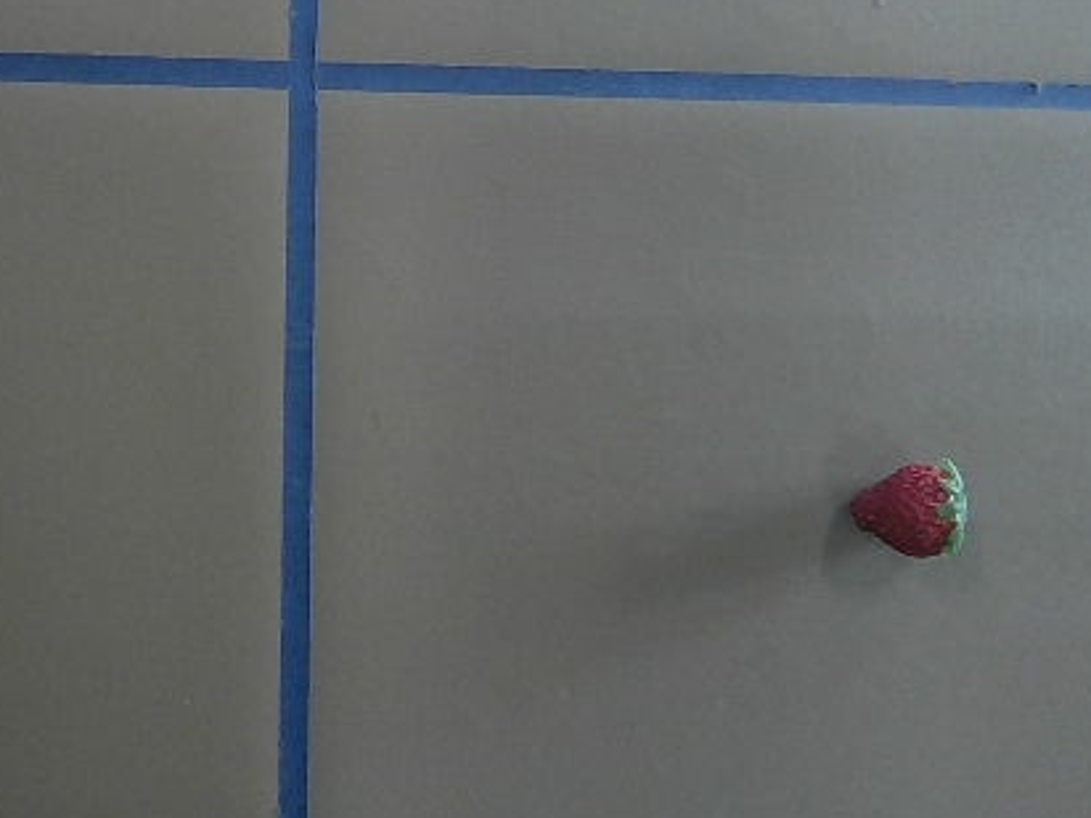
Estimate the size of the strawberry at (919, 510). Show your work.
True size: about 3.6 cm
Endpoints: (855, 521), (965, 503)
Size in pixels = sqrt((965 - 855)^2 + (521 - 503)^2) = 111 px
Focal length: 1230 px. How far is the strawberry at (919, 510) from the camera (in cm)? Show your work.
Distance = focal length * true size / size in pixels = 1230 * 3.6 / 111 = 39.9 cm
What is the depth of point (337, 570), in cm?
42.1
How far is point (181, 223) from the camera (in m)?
0.422
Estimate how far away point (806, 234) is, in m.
0.441
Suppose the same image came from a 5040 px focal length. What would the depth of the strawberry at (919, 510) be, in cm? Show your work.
Distance = focal length * true size / size in pixels = 5040 * 3.6 / 111 = 163.5 cm
